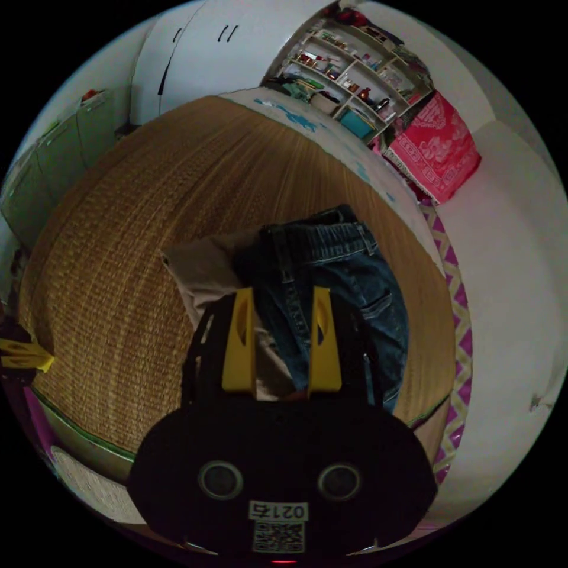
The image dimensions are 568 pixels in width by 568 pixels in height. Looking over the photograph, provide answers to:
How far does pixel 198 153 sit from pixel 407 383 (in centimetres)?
106.9

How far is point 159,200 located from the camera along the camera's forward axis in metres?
0.262

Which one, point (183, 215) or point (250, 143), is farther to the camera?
point (250, 143)

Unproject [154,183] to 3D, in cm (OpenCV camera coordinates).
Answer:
(-29.8, -23.7, 26.1)

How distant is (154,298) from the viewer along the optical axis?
225 millimetres

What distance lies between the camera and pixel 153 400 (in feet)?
0.586

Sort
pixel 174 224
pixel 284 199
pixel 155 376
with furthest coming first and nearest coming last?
pixel 284 199 > pixel 174 224 > pixel 155 376

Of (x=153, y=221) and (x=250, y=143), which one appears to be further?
(x=250, y=143)

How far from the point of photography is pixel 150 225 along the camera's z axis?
0.803ft

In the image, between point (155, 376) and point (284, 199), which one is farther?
point (284, 199)

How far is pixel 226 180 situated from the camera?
1.161 ft

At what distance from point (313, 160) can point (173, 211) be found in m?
0.611

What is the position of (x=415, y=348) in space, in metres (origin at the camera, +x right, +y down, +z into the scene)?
(0.569, 0.265, 0.586)

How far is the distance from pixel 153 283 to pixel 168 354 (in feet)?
0.394

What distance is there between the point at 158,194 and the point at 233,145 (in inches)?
12.09

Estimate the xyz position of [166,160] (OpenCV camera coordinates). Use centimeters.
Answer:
(-30.6, -32.6, 28.5)

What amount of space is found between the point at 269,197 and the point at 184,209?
8.49 inches

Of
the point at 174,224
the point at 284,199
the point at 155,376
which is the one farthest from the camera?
the point at 284,199

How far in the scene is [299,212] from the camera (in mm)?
439

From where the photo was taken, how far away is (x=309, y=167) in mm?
552

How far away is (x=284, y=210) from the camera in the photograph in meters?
0.414

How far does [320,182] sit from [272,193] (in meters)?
0.258

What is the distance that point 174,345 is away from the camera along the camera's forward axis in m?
0.223
